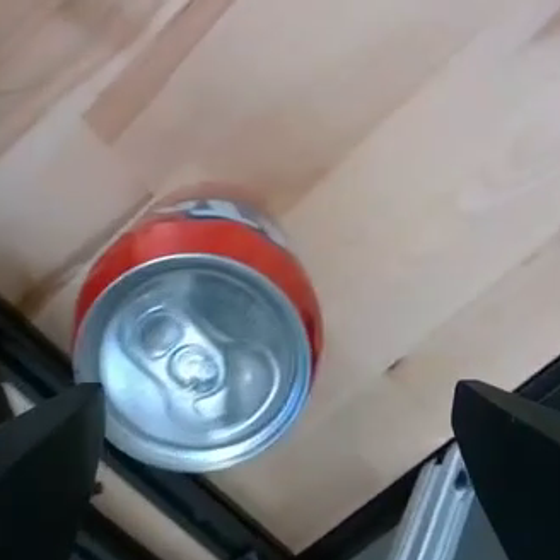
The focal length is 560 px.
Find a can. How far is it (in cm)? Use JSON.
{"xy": [198, 313], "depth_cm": 12.1}
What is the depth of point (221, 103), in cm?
22.4
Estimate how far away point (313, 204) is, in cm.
23.6
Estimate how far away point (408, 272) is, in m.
0.245
